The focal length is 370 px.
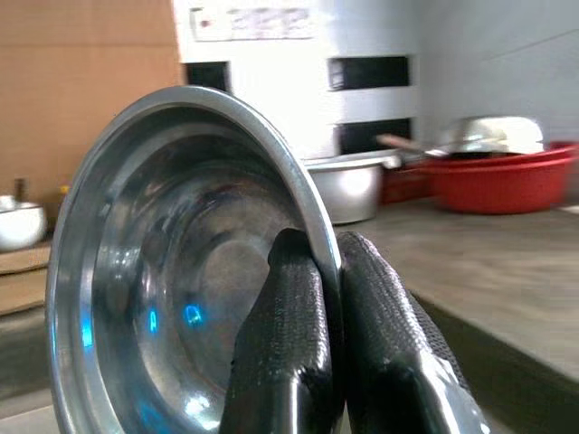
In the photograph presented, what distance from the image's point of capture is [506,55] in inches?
34.14

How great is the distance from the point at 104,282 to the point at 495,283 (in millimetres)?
375

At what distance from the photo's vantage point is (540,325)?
0.298 metres

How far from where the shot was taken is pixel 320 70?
3.491ft

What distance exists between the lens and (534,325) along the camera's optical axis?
29.8 cm

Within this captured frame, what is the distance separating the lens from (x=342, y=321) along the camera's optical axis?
72 millimetres

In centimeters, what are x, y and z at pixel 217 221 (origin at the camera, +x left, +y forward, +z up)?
(3.0, 15.2, -0.4)

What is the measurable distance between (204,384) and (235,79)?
95.5cm

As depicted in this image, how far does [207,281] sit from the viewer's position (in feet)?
0.512

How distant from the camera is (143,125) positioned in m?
0.130

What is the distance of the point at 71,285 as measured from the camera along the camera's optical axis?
0.155 m

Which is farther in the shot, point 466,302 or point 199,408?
point 466,302

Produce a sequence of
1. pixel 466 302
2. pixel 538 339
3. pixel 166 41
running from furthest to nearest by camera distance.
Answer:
1. pixel 166 41
2. pixel 466 302
3. pixel 538 339

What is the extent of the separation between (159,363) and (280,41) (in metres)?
1.013

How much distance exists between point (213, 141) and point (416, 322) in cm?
9.7

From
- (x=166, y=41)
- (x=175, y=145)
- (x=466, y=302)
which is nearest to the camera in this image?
(x=175, y=145)

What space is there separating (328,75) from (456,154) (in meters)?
0.517

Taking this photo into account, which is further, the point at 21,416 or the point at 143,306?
the point at 21,416

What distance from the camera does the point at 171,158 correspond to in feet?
0.476

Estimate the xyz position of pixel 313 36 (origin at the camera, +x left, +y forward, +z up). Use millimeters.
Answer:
(-69, 1043, 495)

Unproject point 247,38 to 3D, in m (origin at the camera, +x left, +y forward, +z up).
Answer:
(0.112, 0.989, 0.465)

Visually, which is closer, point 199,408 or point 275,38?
point 199,408

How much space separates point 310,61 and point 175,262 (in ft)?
3.291
